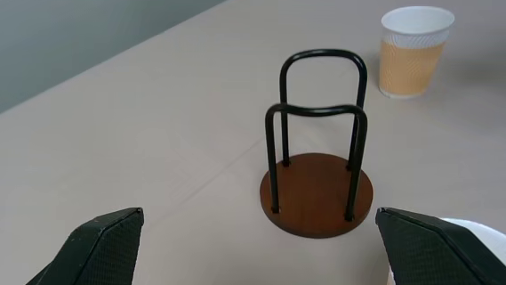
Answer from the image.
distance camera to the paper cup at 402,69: 38.8 centimeters.
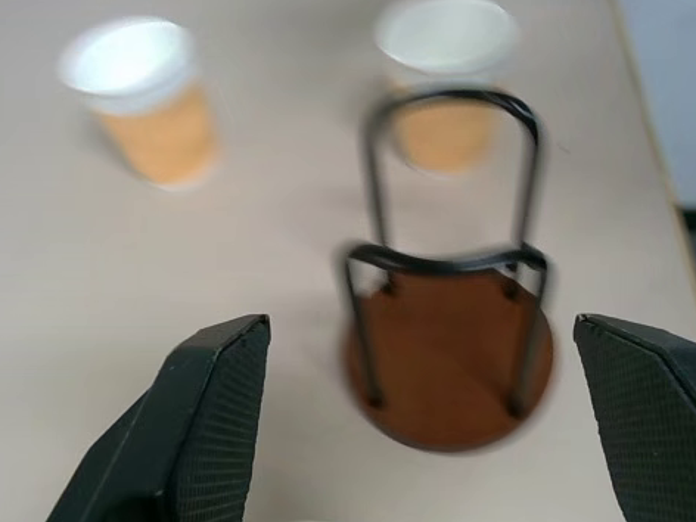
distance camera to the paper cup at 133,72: 34.5 centimeters.
